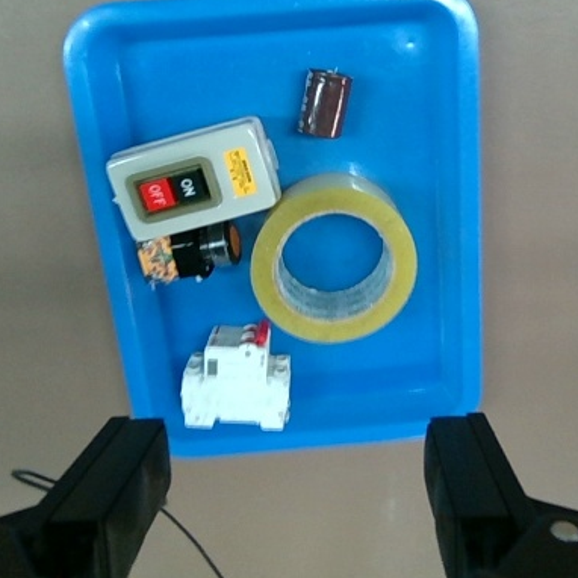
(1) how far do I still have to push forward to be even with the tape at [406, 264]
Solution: 0.232 m
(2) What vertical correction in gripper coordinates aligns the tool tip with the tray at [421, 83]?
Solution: 0.139 m up
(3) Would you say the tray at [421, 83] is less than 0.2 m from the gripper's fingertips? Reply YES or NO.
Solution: NO
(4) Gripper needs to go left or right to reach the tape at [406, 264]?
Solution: right
